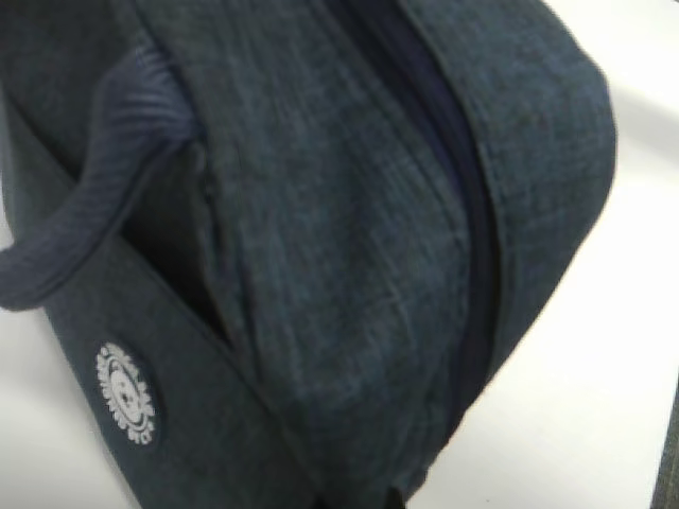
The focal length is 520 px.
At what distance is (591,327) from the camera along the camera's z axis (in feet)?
0.944

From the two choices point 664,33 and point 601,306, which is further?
point 664,33

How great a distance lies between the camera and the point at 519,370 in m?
0.270

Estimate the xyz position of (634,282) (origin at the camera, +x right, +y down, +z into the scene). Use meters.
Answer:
(0.171, 0.026, 0.305)

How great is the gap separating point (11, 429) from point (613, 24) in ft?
1.536

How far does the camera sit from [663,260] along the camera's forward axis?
31.5cm

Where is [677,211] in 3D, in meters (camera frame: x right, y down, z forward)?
(0.214, -0.016, 0.334)

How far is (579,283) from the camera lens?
0.299 metres

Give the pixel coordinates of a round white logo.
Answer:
[125, 393]

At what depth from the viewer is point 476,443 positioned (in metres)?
0.251

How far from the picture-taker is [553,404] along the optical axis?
0.870 feet

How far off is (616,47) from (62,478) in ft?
1.454

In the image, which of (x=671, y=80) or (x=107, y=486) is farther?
(x=671, y=80)

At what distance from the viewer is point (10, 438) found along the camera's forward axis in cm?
22.0

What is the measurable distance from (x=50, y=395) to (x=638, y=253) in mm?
321

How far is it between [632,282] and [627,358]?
0.155 ft

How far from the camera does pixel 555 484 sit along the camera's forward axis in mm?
248

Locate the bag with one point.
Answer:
(319, 212)
